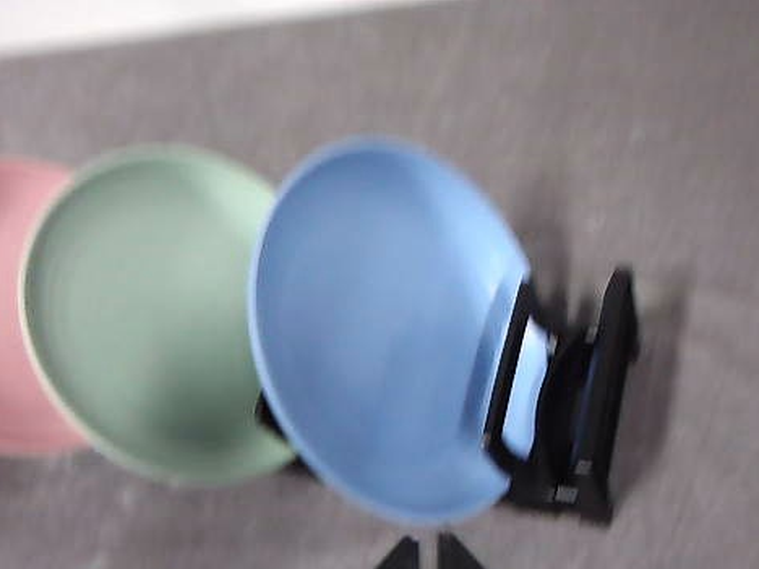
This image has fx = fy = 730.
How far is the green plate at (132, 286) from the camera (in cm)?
40.4
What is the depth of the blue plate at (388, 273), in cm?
37.2
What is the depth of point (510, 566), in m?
0.400
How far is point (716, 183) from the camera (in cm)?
48.0
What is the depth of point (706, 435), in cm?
40.3
